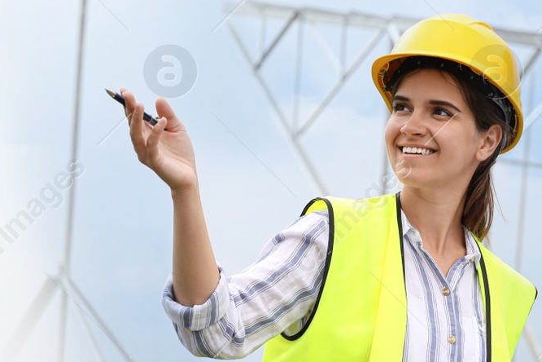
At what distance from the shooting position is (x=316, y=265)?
74.5 inches

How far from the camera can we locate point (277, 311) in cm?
181

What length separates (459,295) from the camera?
2043mm

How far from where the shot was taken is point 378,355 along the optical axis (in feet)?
6.05

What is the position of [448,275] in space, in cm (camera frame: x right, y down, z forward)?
(36, 19, 207)

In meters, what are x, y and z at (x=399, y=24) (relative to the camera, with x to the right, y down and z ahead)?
(0.75, -0.91, 5.98)

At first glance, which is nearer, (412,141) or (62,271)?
(412,141)

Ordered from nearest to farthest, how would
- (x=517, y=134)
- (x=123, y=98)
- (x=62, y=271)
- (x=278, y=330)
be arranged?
1. (x=123, y=98)
2. (x=278, y=330)
3. (x=517, y=134)
4. (x=62, y=271)

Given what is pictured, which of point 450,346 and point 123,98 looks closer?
point 123,98

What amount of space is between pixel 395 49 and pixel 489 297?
1.78 ft

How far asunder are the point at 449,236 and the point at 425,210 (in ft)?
0.28

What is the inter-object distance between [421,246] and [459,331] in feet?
0.62

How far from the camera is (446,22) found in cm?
203

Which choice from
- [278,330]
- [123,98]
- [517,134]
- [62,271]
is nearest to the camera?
[123,98]

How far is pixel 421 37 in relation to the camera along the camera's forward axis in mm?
2033

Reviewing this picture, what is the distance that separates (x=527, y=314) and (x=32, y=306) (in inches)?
123

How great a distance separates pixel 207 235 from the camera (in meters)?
1.67

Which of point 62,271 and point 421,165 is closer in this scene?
point 421,165

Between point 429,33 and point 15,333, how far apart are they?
3.11 m

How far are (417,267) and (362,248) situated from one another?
15 centimetres

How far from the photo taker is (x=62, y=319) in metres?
4.89

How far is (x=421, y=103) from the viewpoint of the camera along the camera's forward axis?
80.4 inches

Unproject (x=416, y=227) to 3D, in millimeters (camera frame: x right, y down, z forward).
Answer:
(300, 95, 2093)
